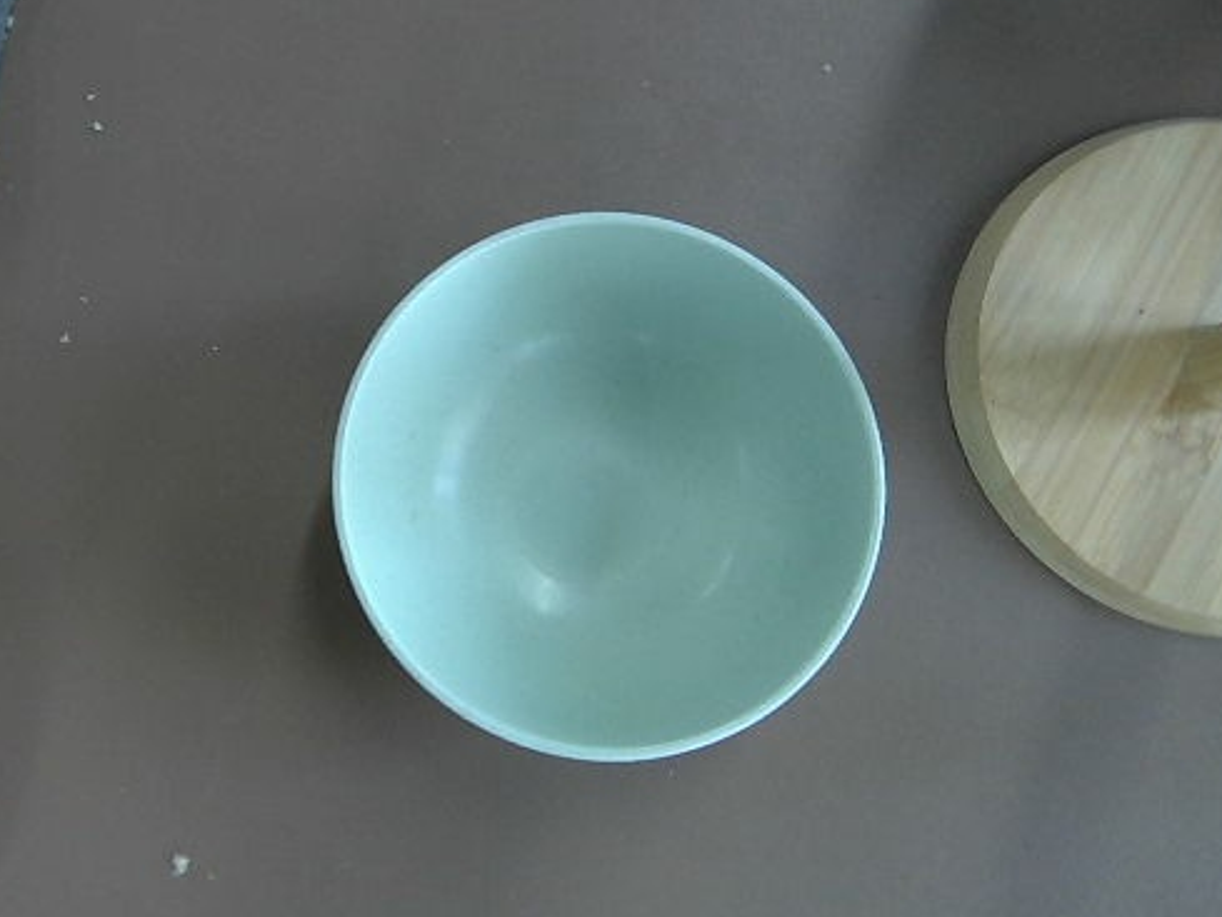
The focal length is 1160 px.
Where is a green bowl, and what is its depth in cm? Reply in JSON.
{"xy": [606, 468], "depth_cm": 33.1}
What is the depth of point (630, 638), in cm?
31.6
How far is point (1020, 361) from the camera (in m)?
0.328
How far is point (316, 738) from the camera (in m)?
0.330
